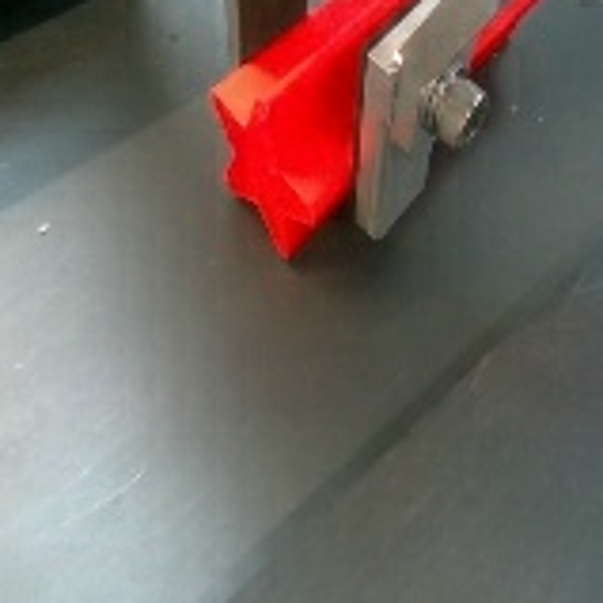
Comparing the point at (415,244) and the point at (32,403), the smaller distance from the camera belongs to the point at (32,403).
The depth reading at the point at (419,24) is 11 cm.
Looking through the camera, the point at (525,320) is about 15 cm away.
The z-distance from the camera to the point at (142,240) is 15 cm.
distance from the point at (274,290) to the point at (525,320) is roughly 6 cm
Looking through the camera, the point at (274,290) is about 14 cm away.
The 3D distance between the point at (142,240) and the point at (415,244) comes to 7 cm.
